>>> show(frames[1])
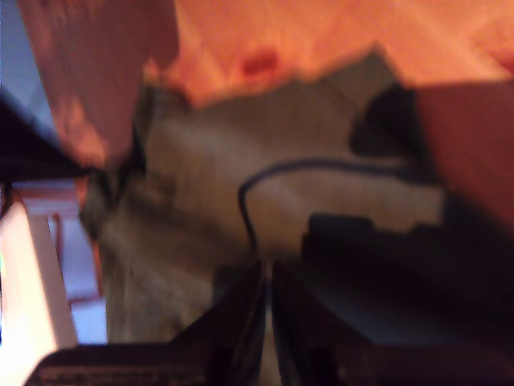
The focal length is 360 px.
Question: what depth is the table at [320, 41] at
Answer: 18.6 cm

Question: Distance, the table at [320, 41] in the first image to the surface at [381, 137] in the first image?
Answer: 6.3 cm

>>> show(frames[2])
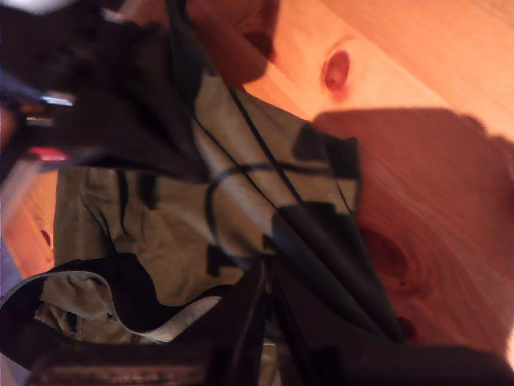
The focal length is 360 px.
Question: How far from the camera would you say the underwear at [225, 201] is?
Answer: 21.6 cm

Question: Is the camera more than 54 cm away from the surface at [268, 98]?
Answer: No

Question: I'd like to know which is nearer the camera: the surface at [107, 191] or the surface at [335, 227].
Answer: The surface at [335, 227]

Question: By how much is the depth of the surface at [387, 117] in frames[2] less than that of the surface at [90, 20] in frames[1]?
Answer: 13.9 cm

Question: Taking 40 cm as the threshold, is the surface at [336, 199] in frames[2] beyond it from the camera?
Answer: No

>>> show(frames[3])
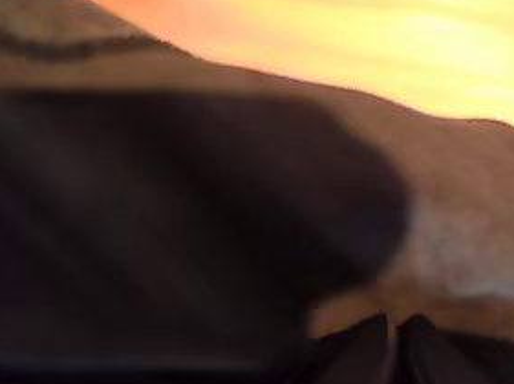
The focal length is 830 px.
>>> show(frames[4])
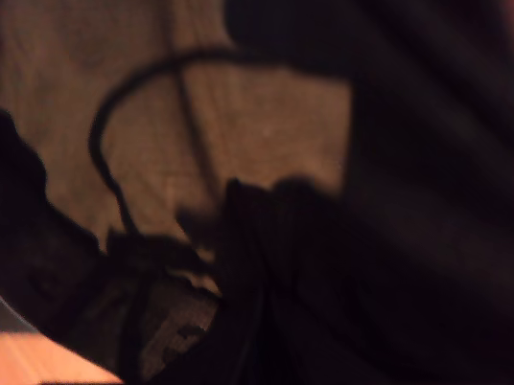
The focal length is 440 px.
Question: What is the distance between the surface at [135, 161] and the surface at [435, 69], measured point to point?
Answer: 9.2 cm

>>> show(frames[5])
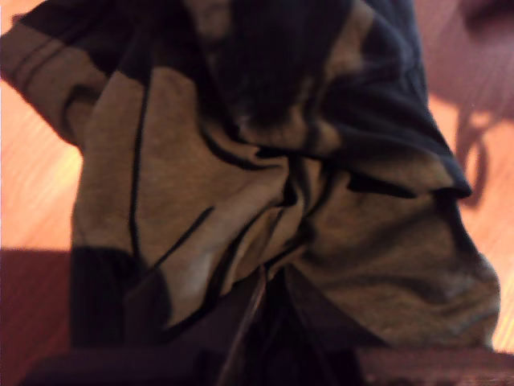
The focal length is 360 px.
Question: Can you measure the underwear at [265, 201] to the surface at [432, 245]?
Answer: 6.3 cm

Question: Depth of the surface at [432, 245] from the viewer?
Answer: 13.3 cm

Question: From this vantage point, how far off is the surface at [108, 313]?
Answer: 11.5 cm

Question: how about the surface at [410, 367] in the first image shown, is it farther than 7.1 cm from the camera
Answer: No

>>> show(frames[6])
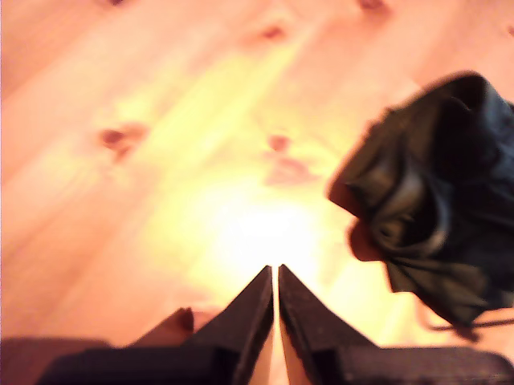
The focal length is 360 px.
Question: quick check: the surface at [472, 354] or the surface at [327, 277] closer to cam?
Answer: The surface at [472, 354]

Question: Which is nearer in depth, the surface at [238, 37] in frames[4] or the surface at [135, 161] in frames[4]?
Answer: The surface at [238, 37] in frames[4]

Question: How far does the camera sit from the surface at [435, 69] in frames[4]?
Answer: 9.9 cm

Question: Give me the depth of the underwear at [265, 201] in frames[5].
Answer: 12.5 cm

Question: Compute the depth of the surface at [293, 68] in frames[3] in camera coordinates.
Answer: 14.8 cm

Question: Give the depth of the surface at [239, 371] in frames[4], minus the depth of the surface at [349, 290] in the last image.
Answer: -19.4 cm

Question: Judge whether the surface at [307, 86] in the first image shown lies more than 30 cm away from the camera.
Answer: No

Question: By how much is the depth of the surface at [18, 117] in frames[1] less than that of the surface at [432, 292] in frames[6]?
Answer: 8.0 cm

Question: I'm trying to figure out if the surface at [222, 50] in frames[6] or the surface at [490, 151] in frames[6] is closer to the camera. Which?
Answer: The surface at [490, 151] in frames[6]

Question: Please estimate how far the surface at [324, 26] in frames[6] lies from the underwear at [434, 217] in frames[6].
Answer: 20.0 cm

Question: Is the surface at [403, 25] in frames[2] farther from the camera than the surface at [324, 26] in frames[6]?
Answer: No

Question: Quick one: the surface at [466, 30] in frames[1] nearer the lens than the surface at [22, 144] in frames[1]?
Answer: Yes

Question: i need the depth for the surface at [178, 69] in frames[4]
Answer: 12.5 cm

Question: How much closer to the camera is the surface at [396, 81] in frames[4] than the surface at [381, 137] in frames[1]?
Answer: 5.6 cm

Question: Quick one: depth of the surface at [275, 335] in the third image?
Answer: 13.4 cm

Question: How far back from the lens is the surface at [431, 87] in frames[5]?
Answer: 16.9 cm

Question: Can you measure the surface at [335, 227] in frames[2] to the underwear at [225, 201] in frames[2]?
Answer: 6.5 cm

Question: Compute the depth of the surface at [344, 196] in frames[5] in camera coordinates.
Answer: 13.6 cm

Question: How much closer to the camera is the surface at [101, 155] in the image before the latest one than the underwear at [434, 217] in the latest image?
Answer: 16.5 cm

